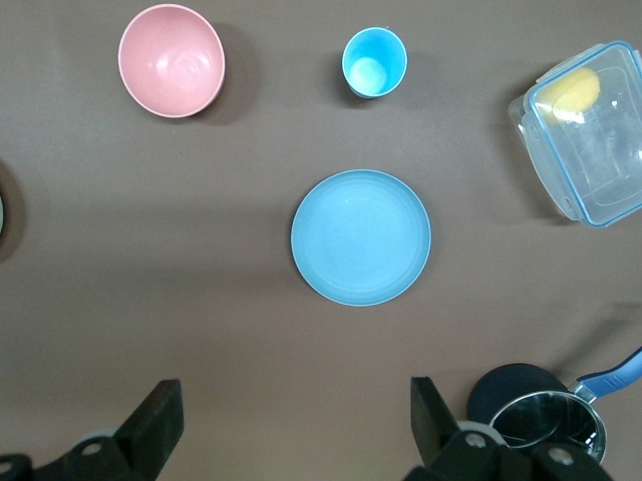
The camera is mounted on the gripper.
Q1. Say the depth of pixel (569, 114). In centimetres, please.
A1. 48.0 centimetres

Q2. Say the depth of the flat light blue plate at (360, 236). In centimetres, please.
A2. 57.9 centimetres

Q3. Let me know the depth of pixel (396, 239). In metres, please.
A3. 0.578 metres

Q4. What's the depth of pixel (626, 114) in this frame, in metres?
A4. 0.482 metres

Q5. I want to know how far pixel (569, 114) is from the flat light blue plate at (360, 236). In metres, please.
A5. 0.310 metres

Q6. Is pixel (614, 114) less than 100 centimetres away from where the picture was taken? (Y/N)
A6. Y

